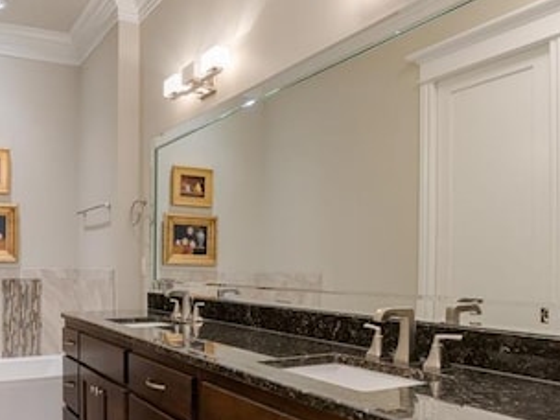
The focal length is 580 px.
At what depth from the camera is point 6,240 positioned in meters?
3.87

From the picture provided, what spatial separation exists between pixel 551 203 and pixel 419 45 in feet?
2.08

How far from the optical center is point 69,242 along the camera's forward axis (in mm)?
4140

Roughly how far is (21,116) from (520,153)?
3.52 m

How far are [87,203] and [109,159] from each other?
1.78ft

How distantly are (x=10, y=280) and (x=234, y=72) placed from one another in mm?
2323

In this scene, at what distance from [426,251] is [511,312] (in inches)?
12.4

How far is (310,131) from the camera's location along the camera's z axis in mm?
2286

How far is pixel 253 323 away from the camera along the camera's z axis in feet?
8.33

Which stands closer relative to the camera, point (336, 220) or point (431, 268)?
point (431, 268)

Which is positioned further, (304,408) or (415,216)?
(415,216)

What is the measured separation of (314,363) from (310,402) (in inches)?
20.1

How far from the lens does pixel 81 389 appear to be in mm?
2655

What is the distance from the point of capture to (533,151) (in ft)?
5.05

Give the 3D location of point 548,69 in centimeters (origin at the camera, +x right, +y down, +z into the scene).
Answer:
(61, -32, 152)

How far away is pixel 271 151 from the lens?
2.49 metres

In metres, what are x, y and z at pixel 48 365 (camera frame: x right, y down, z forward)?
(-1.55, 1.04, 3.66)

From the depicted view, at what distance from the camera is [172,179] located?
3.16m

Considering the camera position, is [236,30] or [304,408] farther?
[236,30]

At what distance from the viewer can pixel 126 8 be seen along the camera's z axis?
11.6 feet

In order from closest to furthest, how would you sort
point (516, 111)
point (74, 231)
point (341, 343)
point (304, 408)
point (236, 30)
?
1. point (304, 408)
2. point (516, 111)
3. point (341, 343)
4. point (236, 30)
5. point (74, 231)

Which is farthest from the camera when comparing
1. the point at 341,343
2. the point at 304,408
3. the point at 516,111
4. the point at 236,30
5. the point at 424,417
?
the point at 236,30

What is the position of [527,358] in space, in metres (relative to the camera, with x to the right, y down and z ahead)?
(0.59, 0.36, 1.49)
